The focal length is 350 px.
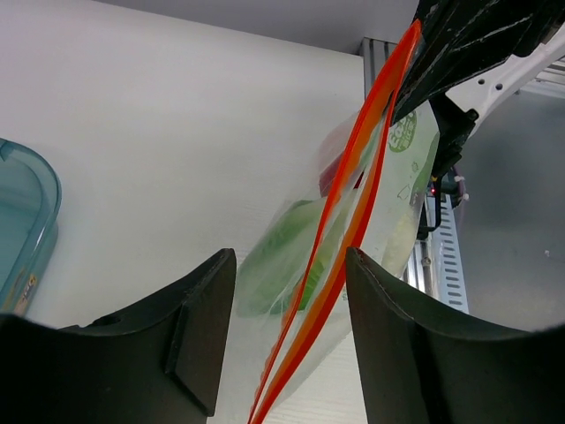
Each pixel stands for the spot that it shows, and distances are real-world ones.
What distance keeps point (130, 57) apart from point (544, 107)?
29.42 inches

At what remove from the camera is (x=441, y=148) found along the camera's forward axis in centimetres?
38.3

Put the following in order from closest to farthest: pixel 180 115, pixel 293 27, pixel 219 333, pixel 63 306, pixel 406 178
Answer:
pixel 219 333
pixel 406 178
pixel 63 306
pixel 180 115
pixel 293 27

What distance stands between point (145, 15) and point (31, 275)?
18.53 inches

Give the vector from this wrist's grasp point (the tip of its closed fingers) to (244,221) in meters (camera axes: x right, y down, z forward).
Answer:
(-0.056, -0.008, 0.291)

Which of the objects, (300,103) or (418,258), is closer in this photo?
(418,258)

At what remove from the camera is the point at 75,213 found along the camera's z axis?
1.338 feet

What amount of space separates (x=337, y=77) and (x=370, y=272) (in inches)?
21.54

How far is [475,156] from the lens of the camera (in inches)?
22.13

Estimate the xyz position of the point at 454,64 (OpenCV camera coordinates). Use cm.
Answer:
(7.9, -7.0, 16.1)

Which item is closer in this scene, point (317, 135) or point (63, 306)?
point (63, 306)

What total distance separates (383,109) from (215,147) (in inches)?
14.52

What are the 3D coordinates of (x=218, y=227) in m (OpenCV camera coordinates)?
(-0.085, 0.018, 0.430)

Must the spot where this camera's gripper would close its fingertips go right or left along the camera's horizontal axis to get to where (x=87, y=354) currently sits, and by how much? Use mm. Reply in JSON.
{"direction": "left", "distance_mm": 29}

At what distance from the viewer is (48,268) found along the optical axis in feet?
1.23

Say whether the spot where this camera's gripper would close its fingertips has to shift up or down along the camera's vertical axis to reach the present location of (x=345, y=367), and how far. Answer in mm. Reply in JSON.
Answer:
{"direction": "down", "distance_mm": 153}

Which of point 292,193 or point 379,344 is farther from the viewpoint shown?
point 292,193

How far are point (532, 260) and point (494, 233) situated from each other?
62mm

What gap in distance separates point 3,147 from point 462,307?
21.70 inches

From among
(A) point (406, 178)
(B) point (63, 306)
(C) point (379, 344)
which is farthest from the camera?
(B) point (63, 306)

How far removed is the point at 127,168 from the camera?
44.6 centimetres

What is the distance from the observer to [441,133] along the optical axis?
1.254 feet

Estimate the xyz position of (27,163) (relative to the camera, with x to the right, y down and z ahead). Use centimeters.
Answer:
(-26.2, -4.9, 34.4)

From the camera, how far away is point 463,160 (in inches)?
21.79

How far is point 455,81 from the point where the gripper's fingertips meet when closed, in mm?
120

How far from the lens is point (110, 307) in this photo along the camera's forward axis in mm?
368

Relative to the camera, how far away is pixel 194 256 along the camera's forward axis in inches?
16.09
